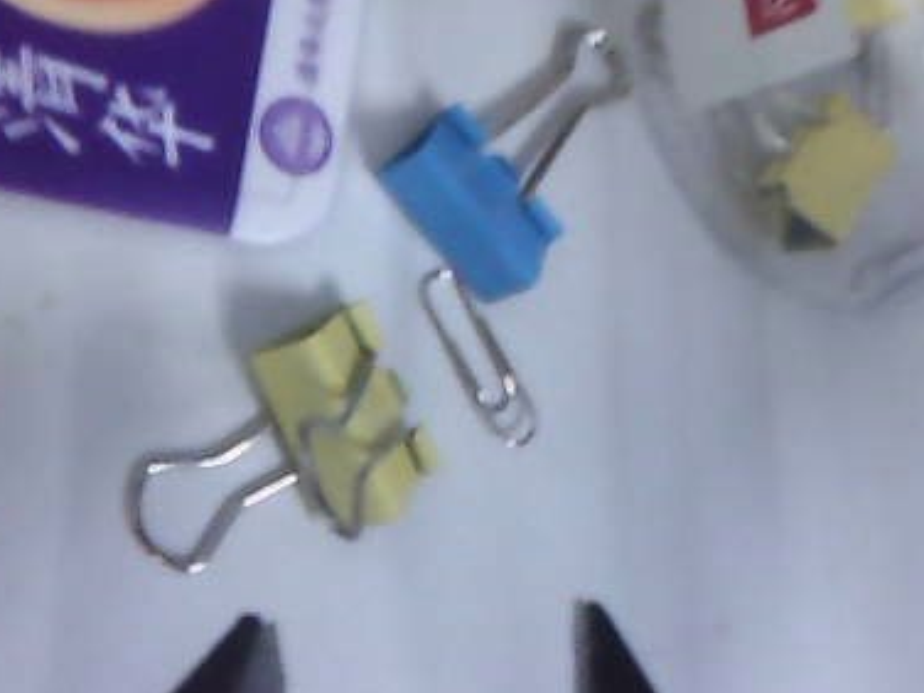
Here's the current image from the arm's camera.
To keep the yellow clip at (819, 190) in view, which half of the photo should you cover, the right or left?
Left.
If this picture were rotated 180 degrees, would the small blue binder clip at (470, 202) end up to the left or right of the yellow clip at (819, 190)?
Right.
